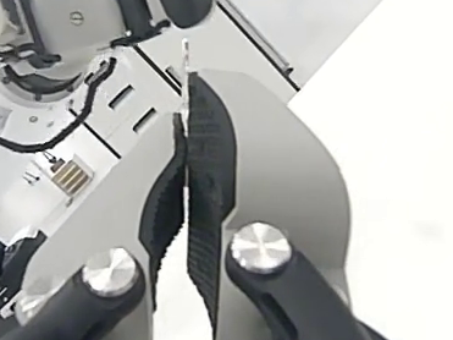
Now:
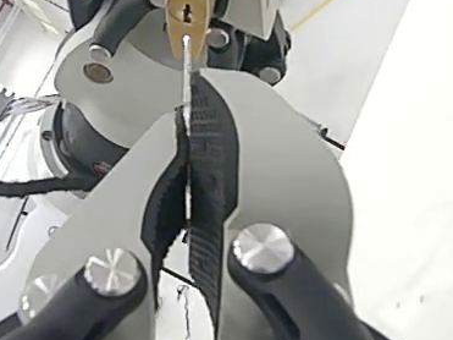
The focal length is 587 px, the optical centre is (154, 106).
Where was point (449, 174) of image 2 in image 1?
[346, 154]
